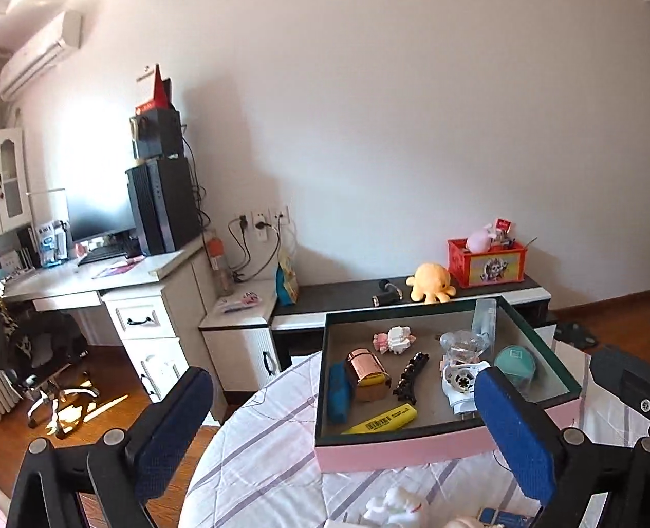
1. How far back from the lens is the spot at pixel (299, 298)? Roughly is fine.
In this image, the depth of the spot at pixel (299, 298) is roughly 5 feet.
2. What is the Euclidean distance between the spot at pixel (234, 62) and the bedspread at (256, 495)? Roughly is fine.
The actual distance between the spot at pixel (234, 62) and the bedspread at (256, 495) is close to 5 feet.
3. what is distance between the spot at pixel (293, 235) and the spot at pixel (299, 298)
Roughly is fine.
Straight-line distance, the spot at pixel (293, 235) to the spot at pixel (299, 298): 1 foot.
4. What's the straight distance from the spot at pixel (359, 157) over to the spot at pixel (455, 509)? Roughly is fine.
From the spot at pixel (359, 157) to the spot at pixel (455, 509) it is 4 feet.
